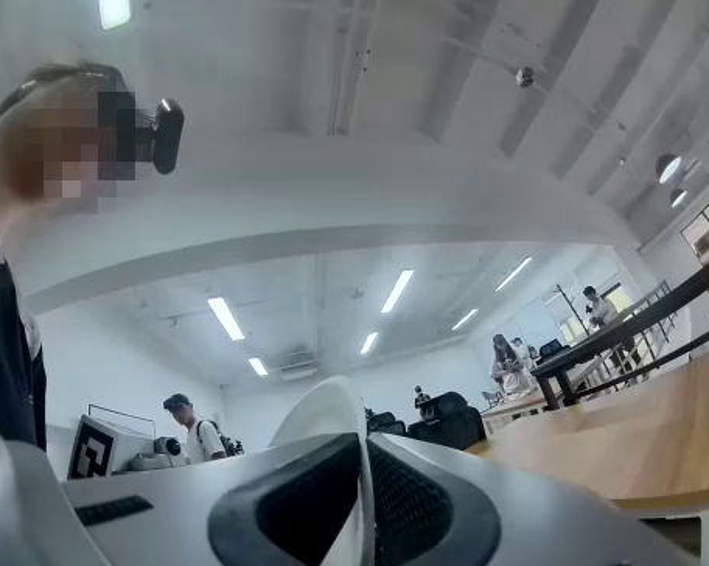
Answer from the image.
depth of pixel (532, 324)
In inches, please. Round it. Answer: ~206 inches
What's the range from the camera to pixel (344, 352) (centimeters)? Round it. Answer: ~663 centimeters
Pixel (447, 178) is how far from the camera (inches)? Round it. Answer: ~87 inches
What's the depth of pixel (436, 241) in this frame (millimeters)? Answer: ~1876 millimeters
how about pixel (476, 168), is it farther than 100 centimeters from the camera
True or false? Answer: True
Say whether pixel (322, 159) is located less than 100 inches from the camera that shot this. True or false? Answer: True
